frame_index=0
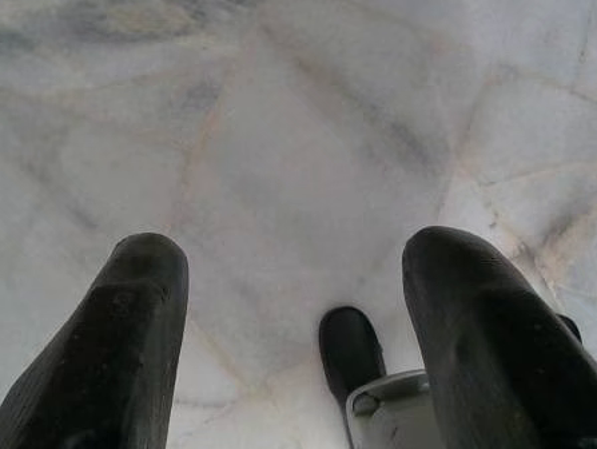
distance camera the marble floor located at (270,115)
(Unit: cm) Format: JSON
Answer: {"estimate_cm": 66.5}
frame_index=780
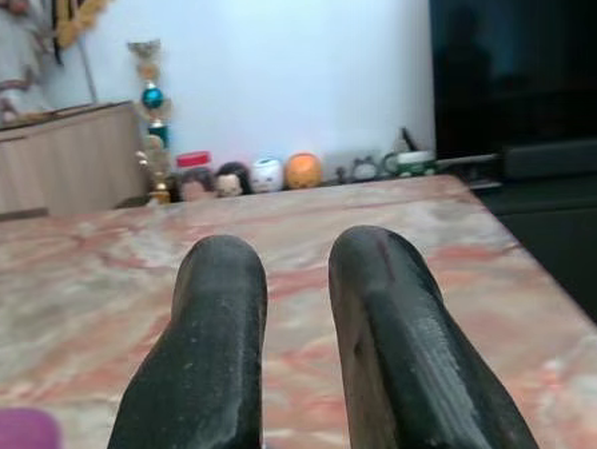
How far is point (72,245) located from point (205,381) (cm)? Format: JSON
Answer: {"estimate_cm": 78.8}
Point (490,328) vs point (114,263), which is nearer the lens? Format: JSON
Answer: {"estimate": "point (490,328)"}
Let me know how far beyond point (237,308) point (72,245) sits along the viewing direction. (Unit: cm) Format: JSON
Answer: {"estimate_cm": 70.3}
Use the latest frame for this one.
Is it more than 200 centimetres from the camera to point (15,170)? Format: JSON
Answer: {"estimate": false}
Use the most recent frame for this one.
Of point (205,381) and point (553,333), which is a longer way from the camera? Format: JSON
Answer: {"estimate": "point (553,333)"}
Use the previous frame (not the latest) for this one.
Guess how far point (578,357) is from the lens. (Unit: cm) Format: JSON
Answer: {"estimate_cm": 6.6}
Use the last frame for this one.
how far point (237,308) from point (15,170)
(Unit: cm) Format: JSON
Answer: {"estimate_cm": 114.4}
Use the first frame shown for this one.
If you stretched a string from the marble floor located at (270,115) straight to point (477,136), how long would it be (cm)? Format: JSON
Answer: {"estimate_cm": 25.9}
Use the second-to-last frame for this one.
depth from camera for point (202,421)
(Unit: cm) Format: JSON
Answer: {"estimate_cm": 62.6}
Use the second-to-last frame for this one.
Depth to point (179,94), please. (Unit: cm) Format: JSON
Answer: {"estimate_cm": 66.1}
